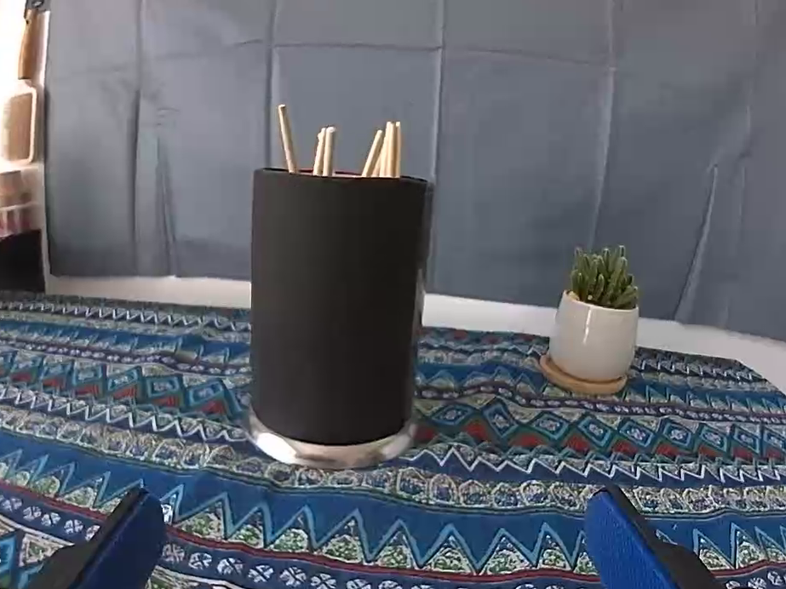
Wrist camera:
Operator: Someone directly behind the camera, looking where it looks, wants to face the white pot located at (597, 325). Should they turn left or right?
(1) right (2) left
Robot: 1
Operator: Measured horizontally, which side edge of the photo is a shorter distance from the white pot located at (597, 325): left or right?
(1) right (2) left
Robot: 1
